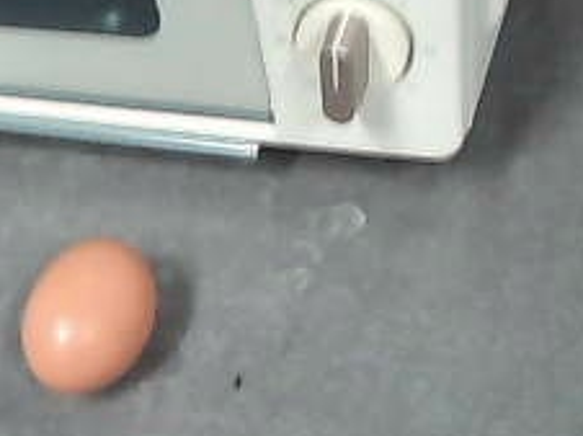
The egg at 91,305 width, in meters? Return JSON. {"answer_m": 0.045}
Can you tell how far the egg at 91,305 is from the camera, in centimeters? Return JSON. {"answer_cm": 38.6}
